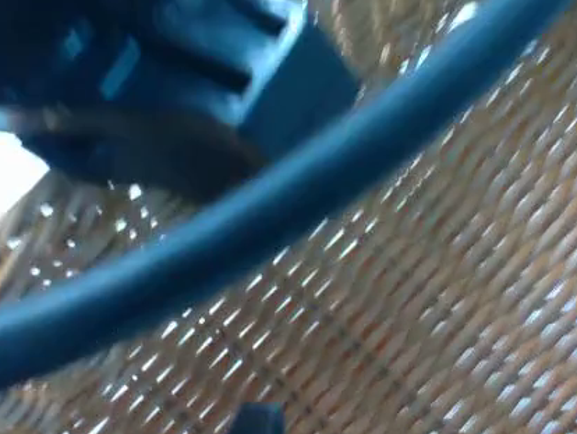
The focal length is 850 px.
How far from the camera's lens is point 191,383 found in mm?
252

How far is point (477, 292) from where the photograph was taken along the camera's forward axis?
26.5cm

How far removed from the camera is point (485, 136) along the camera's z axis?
0.276m

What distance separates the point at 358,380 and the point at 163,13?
148 mm

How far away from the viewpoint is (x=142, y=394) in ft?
0.818

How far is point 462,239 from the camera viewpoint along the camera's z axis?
0.268 metres

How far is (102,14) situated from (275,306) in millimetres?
131

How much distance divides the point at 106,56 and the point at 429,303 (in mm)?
147

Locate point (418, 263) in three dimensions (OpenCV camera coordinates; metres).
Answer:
(0.041, 0.014, 0.265)

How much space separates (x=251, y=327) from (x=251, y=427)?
15.0 centimetres

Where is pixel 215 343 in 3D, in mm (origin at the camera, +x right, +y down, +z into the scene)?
(-22, 38, 256)

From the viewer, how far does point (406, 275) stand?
0.264m

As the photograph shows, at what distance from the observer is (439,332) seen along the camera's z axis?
0.262 metres

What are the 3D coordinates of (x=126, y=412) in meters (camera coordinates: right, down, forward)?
(-0.047, 0.057, 0.248)

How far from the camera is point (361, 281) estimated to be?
262 millimetres

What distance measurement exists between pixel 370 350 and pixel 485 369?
37 mm

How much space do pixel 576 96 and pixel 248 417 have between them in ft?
0.682

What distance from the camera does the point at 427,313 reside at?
26.3cm
